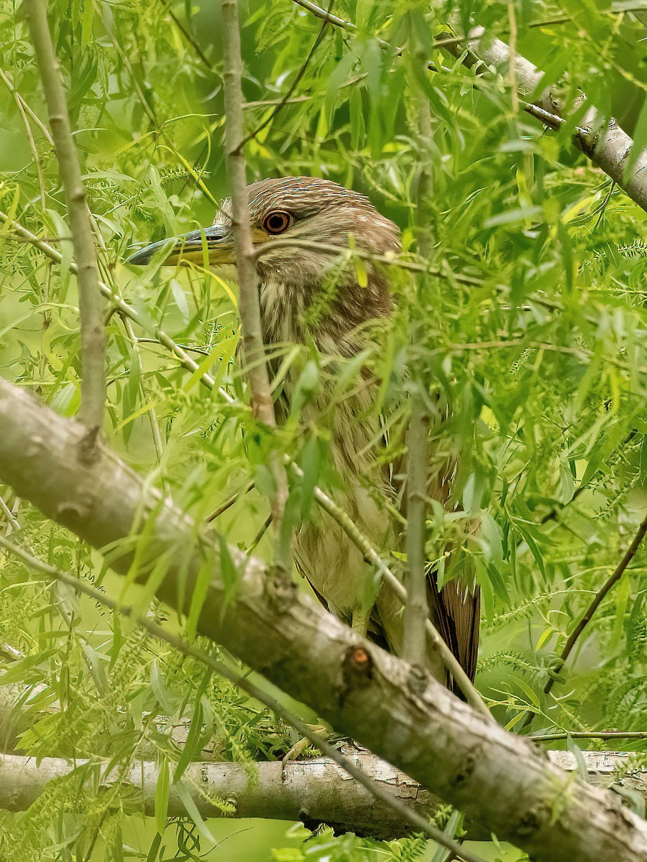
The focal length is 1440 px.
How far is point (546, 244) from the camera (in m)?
0.614
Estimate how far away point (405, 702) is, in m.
0.598
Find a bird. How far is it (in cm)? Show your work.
Pixel: (346, 418)
Edges: (273, 181), (459, 694)
Span in pixels = √((459 − 273)² + (694 − 181)²) = 546 px
True span ≈ 37.0 cm
Distance = focal length × true span / span in pixels = 1440 × 37.0 / 546 = 97.6 cm
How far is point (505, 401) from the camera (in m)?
0.611
